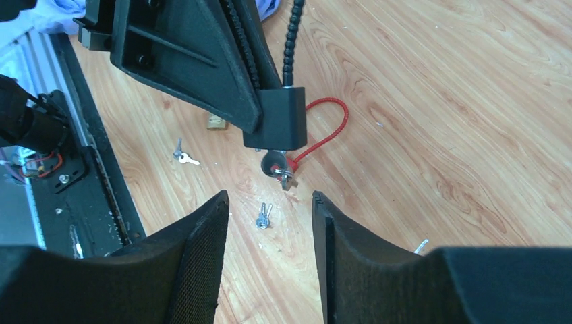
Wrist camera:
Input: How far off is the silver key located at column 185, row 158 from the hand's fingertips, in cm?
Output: Something like 31.4cm.
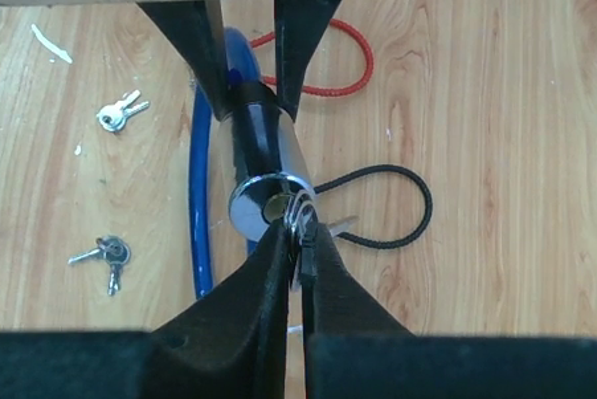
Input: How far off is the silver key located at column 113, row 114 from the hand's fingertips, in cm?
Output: Something like 26.7cm.
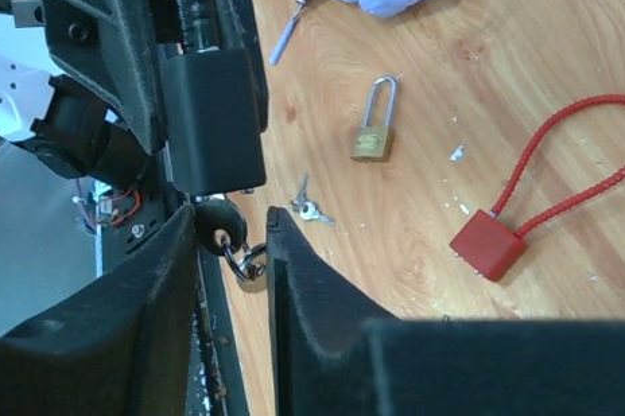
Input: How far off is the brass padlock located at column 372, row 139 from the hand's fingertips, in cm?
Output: Something like 31.6cm.
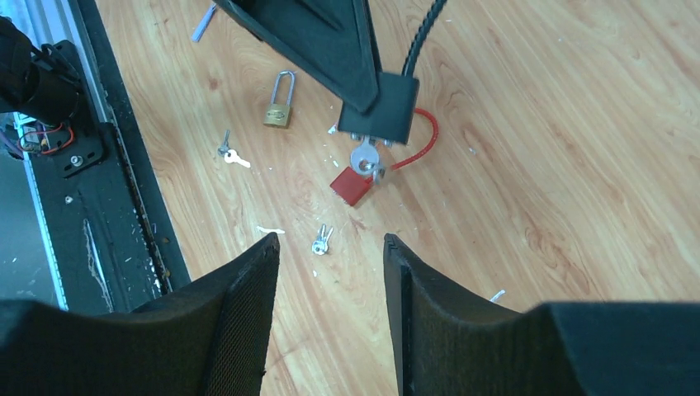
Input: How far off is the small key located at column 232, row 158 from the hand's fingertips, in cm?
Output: Something like 31.9cm.
